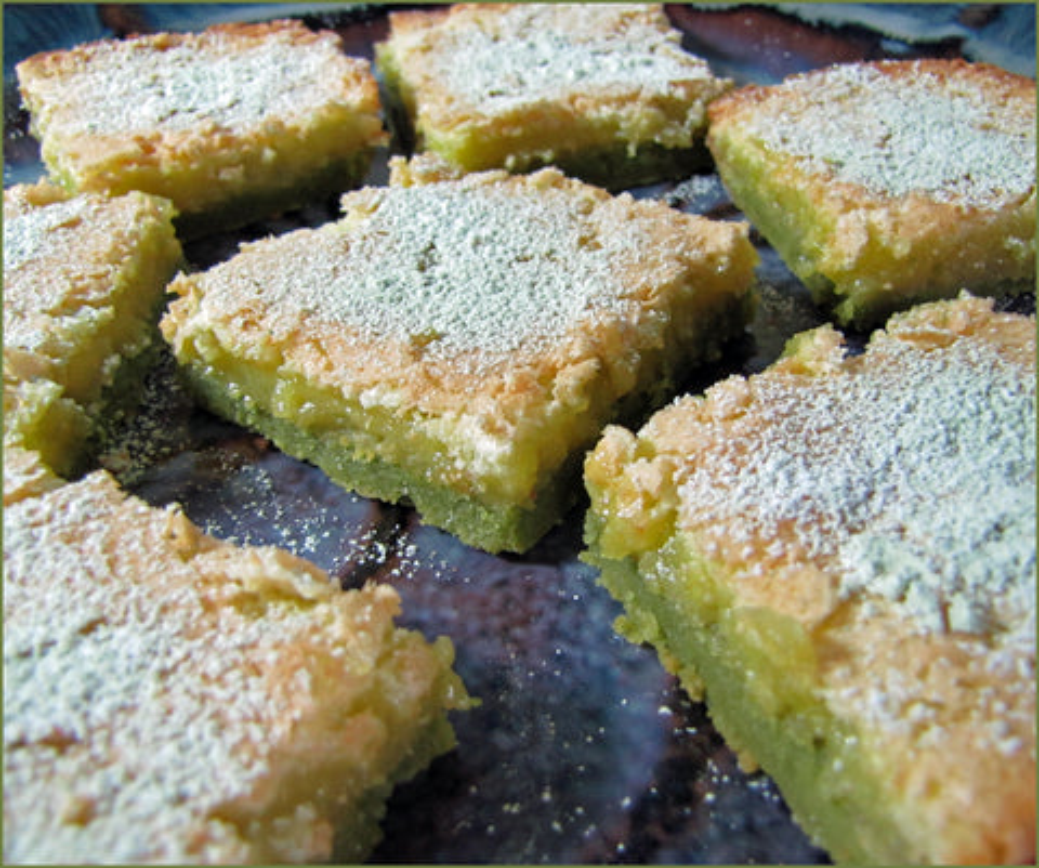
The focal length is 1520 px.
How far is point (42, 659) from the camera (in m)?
0.141
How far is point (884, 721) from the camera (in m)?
0.137
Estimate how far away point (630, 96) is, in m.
0.216
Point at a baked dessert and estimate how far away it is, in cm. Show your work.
Position in the image: (459, 338)
Edges: (187, 373), (750, 295)
Size in the image = √((750 − 187)² + (373 − 295)²) = 568 px
Actual size ≈ 6.6 cm
Depth = focal length × actual size ÷ size in the image = 1520 × 6.6 ÷ 568 = 17.7 cm
